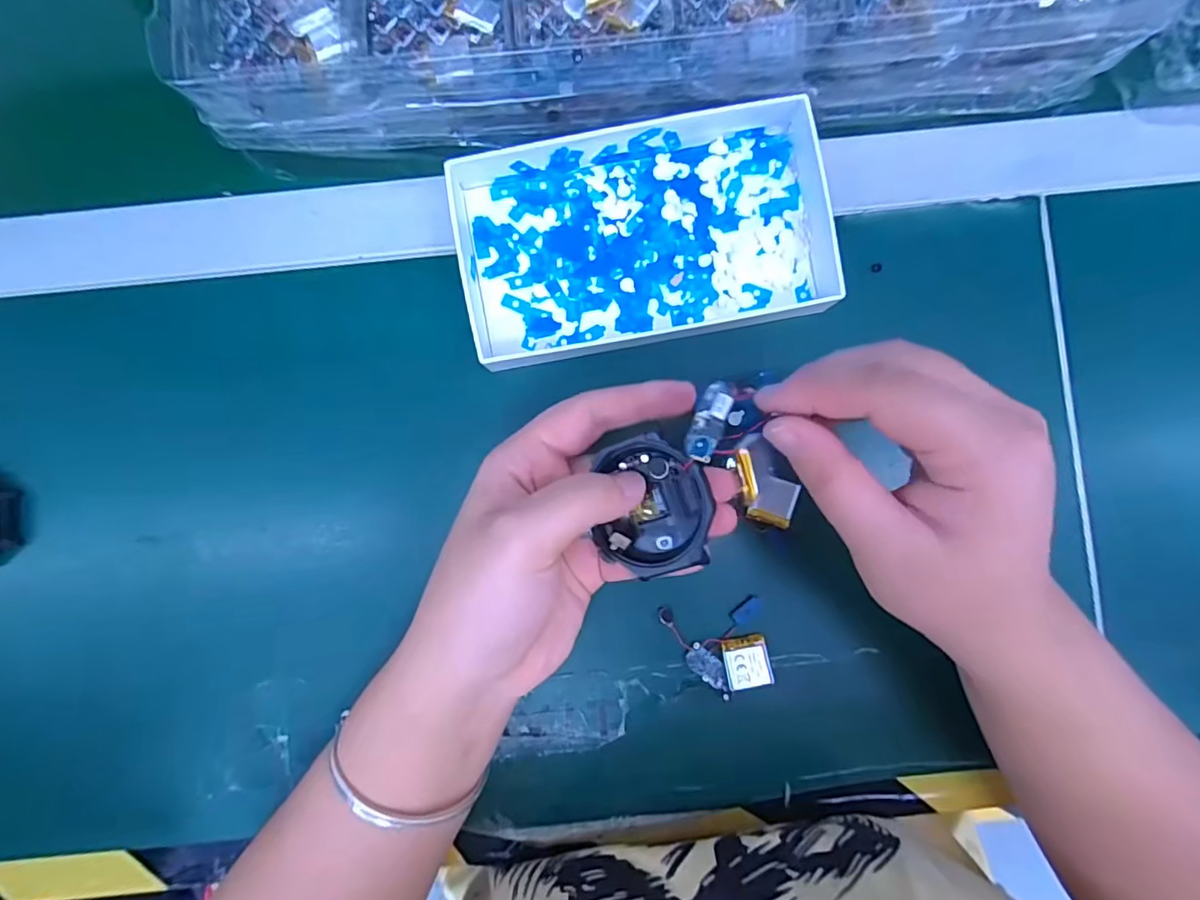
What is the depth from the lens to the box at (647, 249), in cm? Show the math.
Opposite edges: (460, 270), (831, 201)
Actual size across the line of sight ≈ 18.5 cm
Size in the image = sqrt((831 - 460)^2 + (270 - 201)^2) = 377 px
Focal length ≈ 560 px
Depth = focal length * actual size / size in the image = 560 * 18.5 / 377 = 27.5 cm
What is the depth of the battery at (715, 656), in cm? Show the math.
Opposite edges: (747, 596), (766, 686)
Actual size across the line of sight ≈ 4.5 cm
Size in the image = sqrt((766 - 747)^2 + (686 - 596)^2) = 92 px
Depth = focal length * actual size / size in the image = 560 * 4.5 / 92 = 27.4 cm
